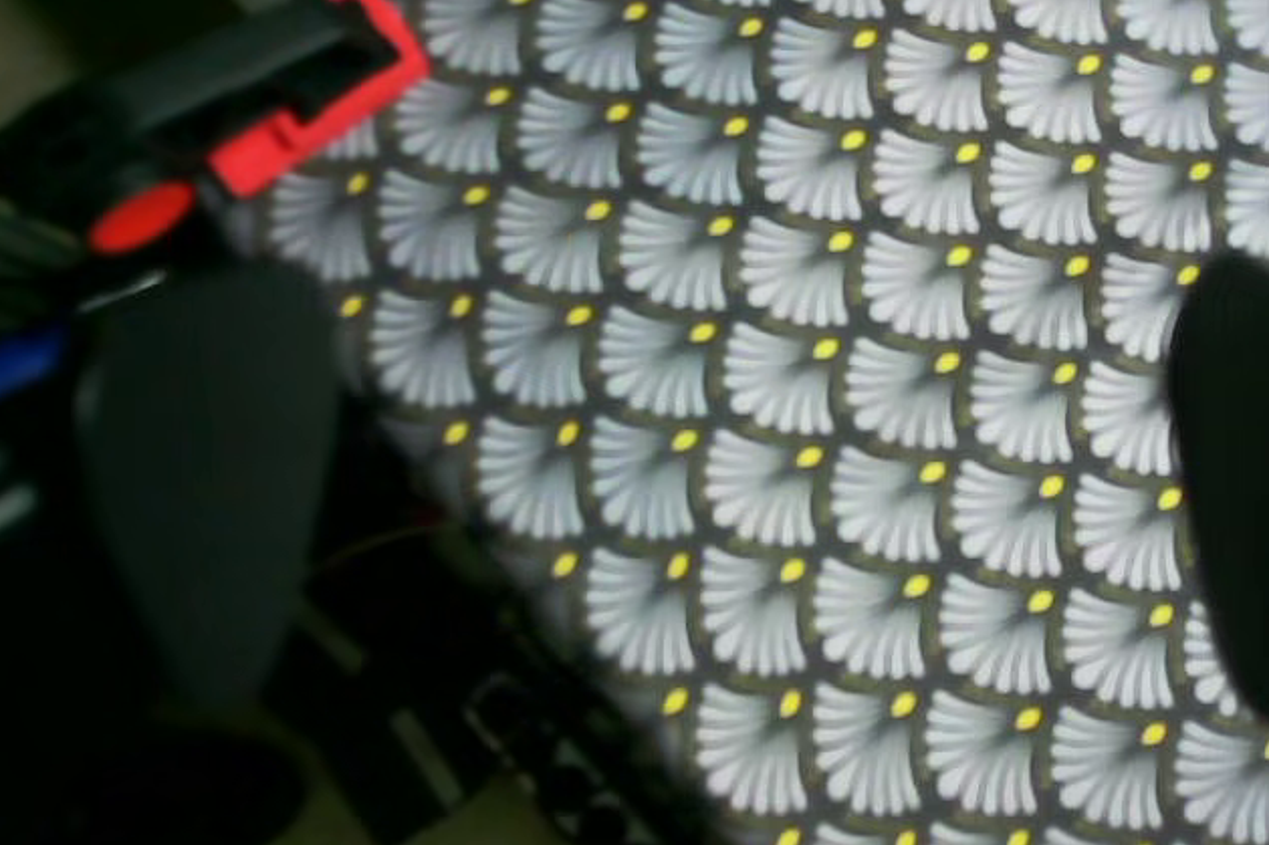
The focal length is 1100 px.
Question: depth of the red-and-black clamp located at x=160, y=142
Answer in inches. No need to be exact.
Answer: 9 inches

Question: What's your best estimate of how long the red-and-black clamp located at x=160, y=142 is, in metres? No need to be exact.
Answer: 0.09 metres

